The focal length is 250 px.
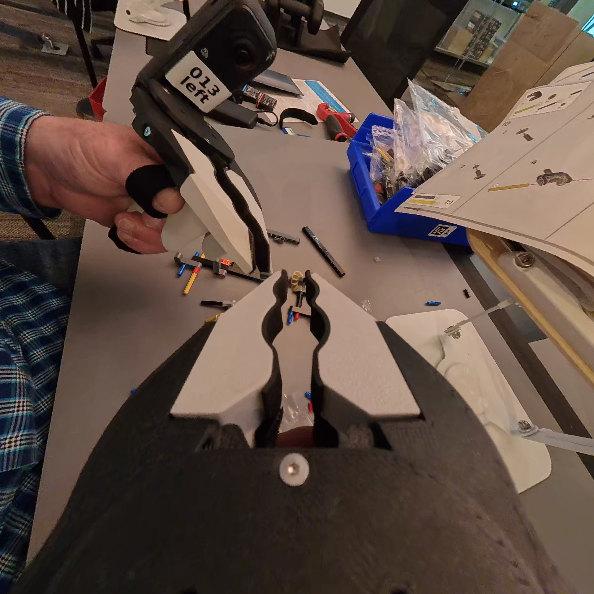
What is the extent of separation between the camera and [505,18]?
3721mm

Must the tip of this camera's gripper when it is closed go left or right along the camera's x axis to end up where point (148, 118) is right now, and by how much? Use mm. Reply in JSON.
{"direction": "left", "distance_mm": 87}

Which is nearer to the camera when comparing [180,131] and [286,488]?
[286,488]

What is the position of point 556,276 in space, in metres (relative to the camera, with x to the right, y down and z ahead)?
(0.193, -0.015, 0.186)

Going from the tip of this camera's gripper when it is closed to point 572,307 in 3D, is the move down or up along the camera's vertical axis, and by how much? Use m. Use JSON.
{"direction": "down", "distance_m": 0.023}

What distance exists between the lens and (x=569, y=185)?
0.592 ft

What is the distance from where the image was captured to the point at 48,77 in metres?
1.489

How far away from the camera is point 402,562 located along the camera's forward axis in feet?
0.127

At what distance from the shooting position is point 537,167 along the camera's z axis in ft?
0.678

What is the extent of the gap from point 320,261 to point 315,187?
7.05 inches

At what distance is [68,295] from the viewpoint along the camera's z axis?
279 mm

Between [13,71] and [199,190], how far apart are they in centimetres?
239.4

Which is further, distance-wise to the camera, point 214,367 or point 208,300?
point 208,300

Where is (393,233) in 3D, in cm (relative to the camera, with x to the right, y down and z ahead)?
(17.3, -11.5, 44.9)

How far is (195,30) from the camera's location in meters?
0.163

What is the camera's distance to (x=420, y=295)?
1.318 ft

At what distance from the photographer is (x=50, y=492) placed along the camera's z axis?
0.189 metres

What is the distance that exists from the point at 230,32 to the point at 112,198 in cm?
14.4

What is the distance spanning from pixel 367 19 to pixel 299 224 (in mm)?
1139

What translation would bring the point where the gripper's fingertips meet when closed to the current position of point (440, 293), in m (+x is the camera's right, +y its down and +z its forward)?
(0.238, 0.009, 0.263)

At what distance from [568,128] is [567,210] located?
4.24 inches

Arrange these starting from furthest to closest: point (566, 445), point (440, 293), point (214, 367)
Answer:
point (440, 293) > point (566, 445) > point (214, 367)

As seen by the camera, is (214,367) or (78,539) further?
(214,367)

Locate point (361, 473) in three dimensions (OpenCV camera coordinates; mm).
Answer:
(13, 35, 49)

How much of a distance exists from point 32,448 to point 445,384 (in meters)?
0.250

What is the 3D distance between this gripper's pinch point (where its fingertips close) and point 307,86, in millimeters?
836

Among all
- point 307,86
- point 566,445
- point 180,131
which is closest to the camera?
point 180,131
